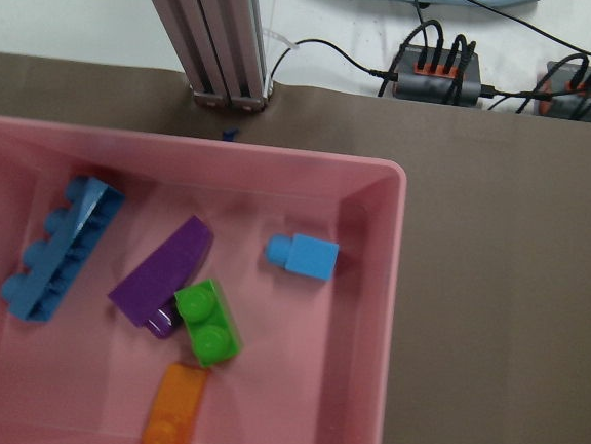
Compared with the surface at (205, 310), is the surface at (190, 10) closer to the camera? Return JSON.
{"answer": true}

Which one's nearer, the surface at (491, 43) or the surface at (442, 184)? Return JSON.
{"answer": "surface at (442, 184)"}

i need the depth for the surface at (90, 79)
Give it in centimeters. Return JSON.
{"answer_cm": 45.4}

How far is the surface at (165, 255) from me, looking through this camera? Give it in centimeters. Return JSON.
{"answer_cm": 39.0}

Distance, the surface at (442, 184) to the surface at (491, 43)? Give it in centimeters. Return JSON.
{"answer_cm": 25.3}

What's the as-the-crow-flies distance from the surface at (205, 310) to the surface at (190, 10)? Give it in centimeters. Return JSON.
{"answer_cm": 21.4}

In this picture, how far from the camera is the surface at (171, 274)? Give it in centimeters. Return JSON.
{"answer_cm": 38.7}

